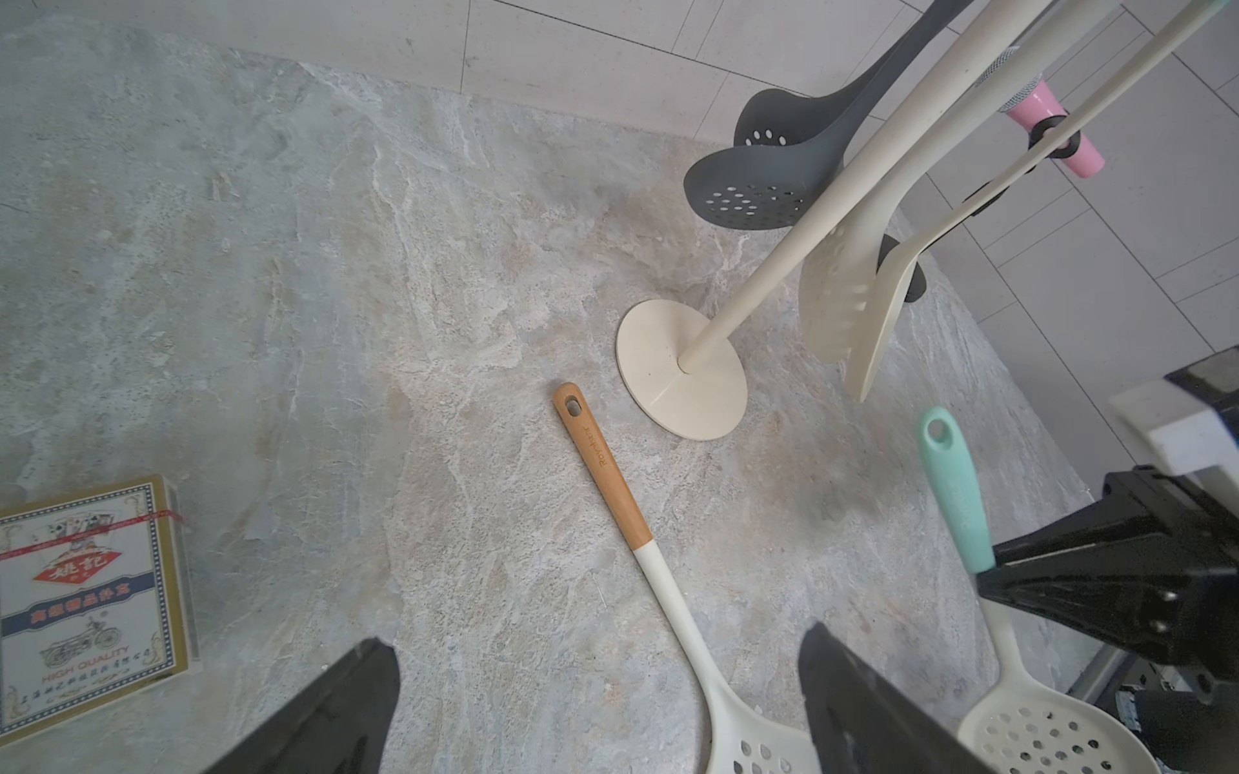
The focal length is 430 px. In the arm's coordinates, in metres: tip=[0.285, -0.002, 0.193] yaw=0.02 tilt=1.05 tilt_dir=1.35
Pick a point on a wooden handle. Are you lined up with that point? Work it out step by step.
Wooden handle: at (570, 401)
Going straight down, the gripper lands at: (478, 667)
Offset right in the picture ≈ 0.041 m
Offset up in the picture ≈ 0.159 m
Picture right, in the arm's axes = (cos(yaw), sin(yaw)) = (cos(0.02), sin(0.02)) = (1.000, 0.020)
Picture up, in the arm's axes = (-sin(yaw), cos(yaw)) = (-0.020, 1.000)
Move = offset right · picture right + offset up · picture up = 0.041 · (1.000, 0.020) + 0.159 · (-0.020, 1.000) = (0.038, 0.160) m
Goal = tip + move = (0.285, -0.002) + (0.038, 0.160) = (0.323, 0.158) m
Length of the move = √(0.038² + 0.160²) = 0.164 m
Lined up (within 0.02 m)? 0.164 ≥ 0.02, so no
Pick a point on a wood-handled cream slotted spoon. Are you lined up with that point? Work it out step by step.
Wood-handled cream slotted spoon: at (755, 745)
Going straight down, the gripper lands at: (478, 667)
Offset right in the picture ≈ 0.181 m
Offset up in the picture ≈ -0.042 m
Picture right, in the arm's axes = (cos(yaw), sin(yaw)) = (cos(0.02), sin(0.02)) = (1.000, 0.020)
Picture up, in the arm's axes = (-sin(yaw), cos(yaw)) = (-0.020, 1.000)
Move = offset right · picture right + offset up · picture up = 0.181 · (1.000, 0.020) + (-0.042) · (-0.020, 1.000) = (0.182, -0.038) m
Goal = tip + move = (0.285, -0.002) + (0.182, -0.038) = (0.467, -0.040) m
Length of the move = √(0.182² + (-0.038)²) = 0.186 m
Lined up (within 0.02 m)? 0.186 ≥ 0.02, so no
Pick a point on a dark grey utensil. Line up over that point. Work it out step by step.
Dark grey utensil: at (750, 186)
Going straight down, the gripper lands at: (478, 667)
Offset right in the picture ≈ 0.112 m
Offset up in the picture ≈ 0.245 m
Picture right, in the arm's axes = (cos(yaw), sin(yaw)) = (cos(0.02), sin(0.02)) = (1.000, 0.020)
Picture up, in the arm's axes = (-sin(yaw), cos(yaw)) = (-0.020, 1.000)
Move = offset right · picture right + offset up · picture up = 0.112 · (1.000, 0.020) + 0.245 · (-0.020, 1.000) = (0.107, 0.247) m
Goal = tip + move = (0.285, -0.002) + (0.107, 0.247) = (0.392, 0.245) m
Length of the move = √(0.107² + 0.247²) = 0.269 m
Already lined up (within 0.02 m)? 0.269 ≥ 0.02, so no
